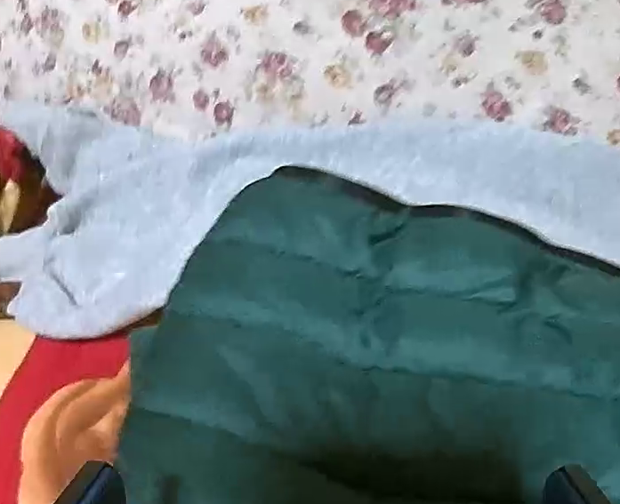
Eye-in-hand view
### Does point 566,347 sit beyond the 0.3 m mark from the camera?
no

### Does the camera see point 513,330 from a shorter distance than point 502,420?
no

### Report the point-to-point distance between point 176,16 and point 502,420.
roughly 0.487 m

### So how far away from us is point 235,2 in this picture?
roughly 0.498 m

